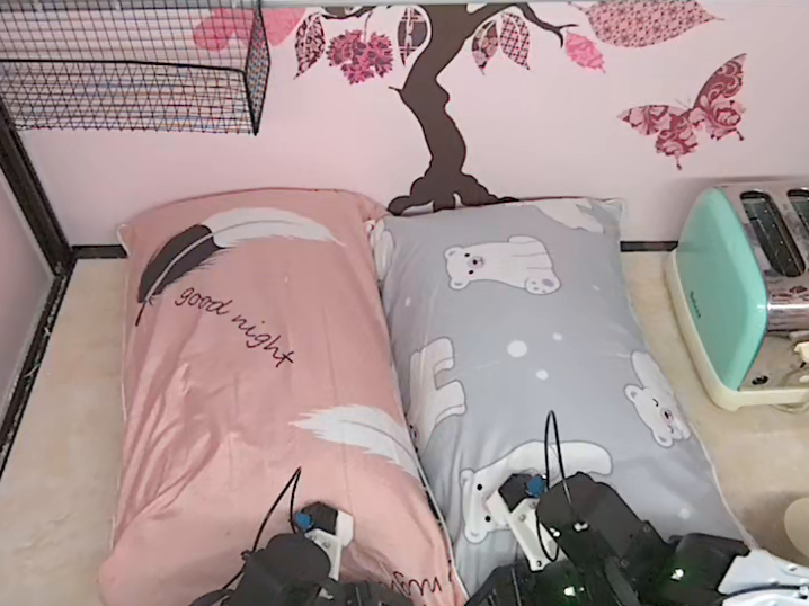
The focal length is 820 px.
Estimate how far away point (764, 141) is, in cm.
116.7
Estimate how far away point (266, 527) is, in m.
0.65
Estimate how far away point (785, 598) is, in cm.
55.4
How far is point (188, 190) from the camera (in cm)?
120.1
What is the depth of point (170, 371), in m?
0.93
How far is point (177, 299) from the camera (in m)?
0.99
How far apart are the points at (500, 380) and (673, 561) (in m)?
0.31
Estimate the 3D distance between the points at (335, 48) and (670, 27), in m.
0.42
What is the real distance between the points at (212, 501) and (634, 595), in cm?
42.6
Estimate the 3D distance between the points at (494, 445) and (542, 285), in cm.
21.7
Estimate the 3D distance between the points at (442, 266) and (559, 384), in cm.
22.0
